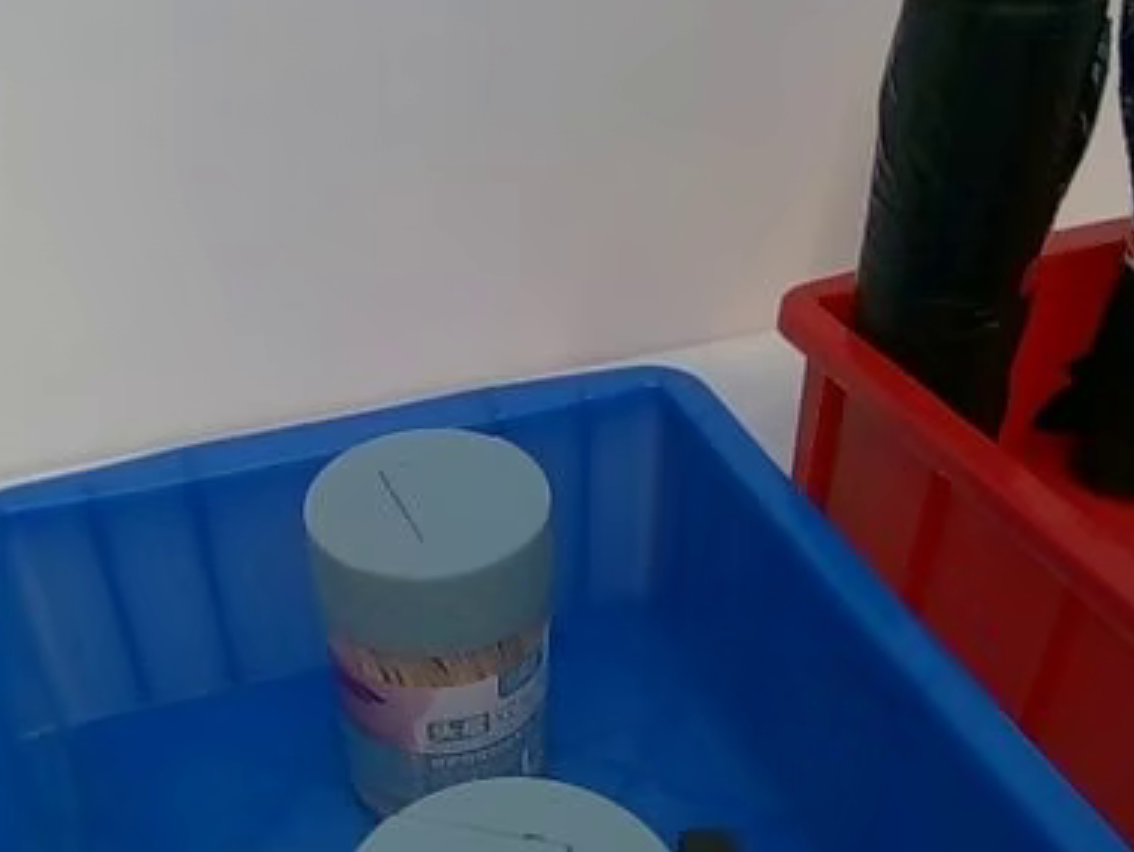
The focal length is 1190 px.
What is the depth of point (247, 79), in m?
0.340
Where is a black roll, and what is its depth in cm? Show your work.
Location: (1000, 52)
Edge pixels: (876, 144), (1062, 191)
Size in the image = sqrt((1062 - 876)^2 + (191 - 144)^2) = 192 px
Actual size ≈ 4.2 cm
Distance from the camera = focal length * actual size / size in the image = 1190 * 4.2 / 192 = 26.0 cm
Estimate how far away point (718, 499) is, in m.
0.271
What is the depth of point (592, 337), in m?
0.430
